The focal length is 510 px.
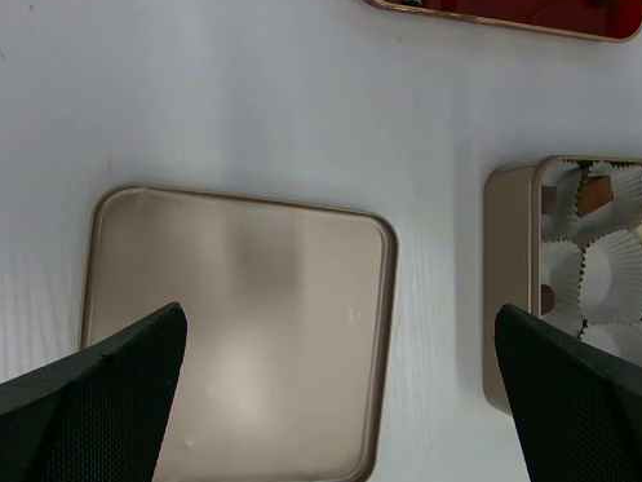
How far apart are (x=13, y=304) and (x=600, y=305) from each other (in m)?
0.38

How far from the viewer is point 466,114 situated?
14.11 inches

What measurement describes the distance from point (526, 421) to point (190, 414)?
237mm

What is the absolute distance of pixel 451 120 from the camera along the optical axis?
1.166 ft

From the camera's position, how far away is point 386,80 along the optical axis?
34.3 centimetres

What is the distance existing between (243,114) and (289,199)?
59mm

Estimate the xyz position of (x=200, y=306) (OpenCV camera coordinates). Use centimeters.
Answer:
(-7.3, 4.0, 31.2)

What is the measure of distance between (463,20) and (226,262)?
0.23 metres

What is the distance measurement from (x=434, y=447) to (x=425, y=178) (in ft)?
0.63

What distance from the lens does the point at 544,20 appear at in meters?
0.37

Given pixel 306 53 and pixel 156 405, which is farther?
pixel 306 53

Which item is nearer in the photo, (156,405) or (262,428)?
(156,405)

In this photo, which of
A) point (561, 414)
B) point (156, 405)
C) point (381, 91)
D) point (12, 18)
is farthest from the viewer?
point (381, 91)

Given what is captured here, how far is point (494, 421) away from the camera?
36.6cm

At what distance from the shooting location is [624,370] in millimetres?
92

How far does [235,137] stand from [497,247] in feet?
0.62

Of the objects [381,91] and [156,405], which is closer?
[156,405]

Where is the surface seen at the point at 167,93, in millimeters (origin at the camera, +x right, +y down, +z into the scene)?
(-90, -87, 307)

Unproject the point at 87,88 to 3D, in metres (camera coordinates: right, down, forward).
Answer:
(-0.132, -0.086, 0.296)

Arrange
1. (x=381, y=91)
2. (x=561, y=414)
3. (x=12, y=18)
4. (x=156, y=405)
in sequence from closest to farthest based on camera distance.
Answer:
(x=561, y=414), (x=156, y=405), (x=12, y=18), (x=381, y=91)

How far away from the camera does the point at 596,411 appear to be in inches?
3.48

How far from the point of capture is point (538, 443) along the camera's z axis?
0.377 ft

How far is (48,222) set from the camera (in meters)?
0.29
